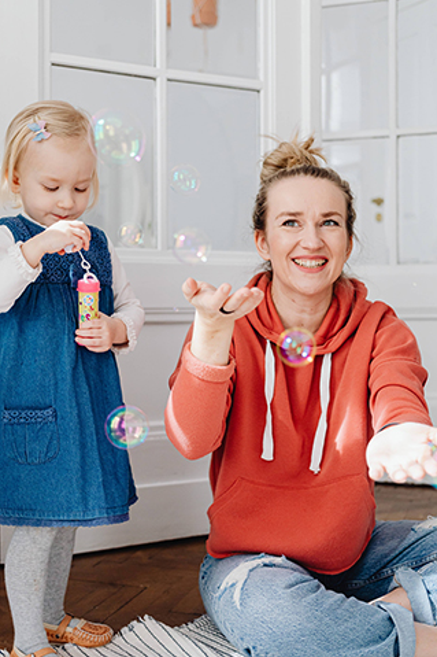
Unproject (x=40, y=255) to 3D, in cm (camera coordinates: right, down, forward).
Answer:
(-29, -12, 120)

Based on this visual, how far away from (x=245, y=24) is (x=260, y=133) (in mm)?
315

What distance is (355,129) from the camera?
281 centimetres

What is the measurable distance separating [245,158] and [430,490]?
4.34ft

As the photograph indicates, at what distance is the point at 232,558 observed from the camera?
1.28 meters

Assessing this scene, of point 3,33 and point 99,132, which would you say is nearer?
point 99,132

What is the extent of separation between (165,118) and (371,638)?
1407mm

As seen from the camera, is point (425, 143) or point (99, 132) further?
point (425, 143)

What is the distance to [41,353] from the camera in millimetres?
1283

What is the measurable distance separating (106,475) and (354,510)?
0.43 metres

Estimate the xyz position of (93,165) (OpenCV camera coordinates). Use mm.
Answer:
(-224, -293, 1331)

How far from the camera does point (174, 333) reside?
2019mm

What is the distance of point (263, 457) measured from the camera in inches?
50.8

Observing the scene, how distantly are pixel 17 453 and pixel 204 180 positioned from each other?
1.06 m

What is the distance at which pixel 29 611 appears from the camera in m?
1.24

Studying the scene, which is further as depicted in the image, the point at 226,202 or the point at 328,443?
the point at 226,202

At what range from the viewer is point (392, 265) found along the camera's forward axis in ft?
9.03

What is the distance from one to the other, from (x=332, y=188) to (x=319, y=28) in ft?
4.24

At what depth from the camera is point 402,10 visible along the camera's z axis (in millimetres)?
2716

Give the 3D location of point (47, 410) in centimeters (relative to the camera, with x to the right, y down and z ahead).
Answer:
(-29, 14, 126)

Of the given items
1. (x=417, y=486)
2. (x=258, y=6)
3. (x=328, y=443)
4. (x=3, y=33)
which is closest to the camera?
(x=328, y=443)

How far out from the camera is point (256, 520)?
4.20ft

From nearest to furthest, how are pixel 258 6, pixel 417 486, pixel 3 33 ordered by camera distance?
pixel 3 33 < pixel 258 6 < pixel 417 486
